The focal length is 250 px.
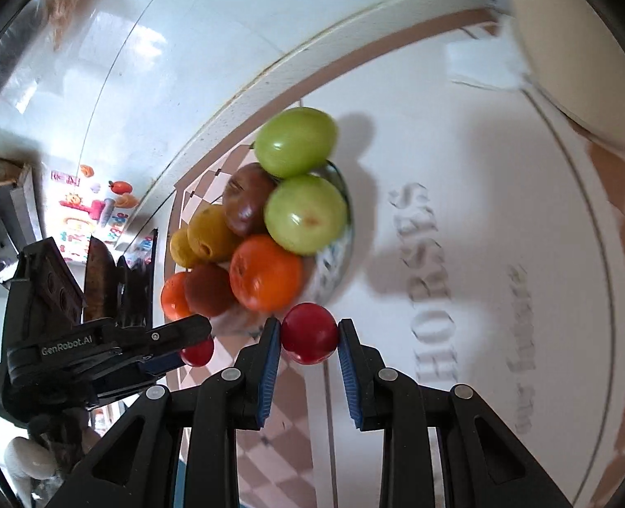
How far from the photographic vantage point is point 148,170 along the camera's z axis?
0.415 m

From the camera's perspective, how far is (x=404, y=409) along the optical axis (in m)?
0.056

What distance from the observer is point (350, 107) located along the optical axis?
0.228 m

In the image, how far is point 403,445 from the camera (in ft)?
0.144

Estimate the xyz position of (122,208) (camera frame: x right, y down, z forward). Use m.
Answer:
(-0.492, -0.123, 0.517)

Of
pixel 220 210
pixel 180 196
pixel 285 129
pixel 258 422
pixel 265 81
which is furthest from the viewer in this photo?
pixel 180 196

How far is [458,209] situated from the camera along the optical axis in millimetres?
153

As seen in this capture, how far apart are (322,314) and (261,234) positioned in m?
0.101

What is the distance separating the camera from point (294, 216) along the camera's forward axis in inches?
6.02

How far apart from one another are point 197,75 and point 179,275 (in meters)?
0.267

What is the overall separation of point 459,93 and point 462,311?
0.582 feet

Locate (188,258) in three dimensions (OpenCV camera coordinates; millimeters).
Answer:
(-143, 5, 268)

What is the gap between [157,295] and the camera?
17.19 inches

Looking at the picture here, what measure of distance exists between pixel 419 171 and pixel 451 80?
0.104 metres

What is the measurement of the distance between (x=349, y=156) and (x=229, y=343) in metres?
0.236

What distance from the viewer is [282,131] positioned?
159mm

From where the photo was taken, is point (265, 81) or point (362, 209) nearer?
point (362, 209)

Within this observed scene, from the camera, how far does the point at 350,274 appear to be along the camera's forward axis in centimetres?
19.5

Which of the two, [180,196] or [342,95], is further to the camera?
[180,196]

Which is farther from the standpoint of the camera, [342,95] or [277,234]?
[342,95]

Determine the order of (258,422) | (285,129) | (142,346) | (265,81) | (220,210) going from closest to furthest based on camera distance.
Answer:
(258,422) < (142,346) < (285,129) < (220,210) < (265,81)

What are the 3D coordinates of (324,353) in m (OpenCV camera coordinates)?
(0.006, 0.044, 0.107)

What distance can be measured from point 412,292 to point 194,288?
0.196 m
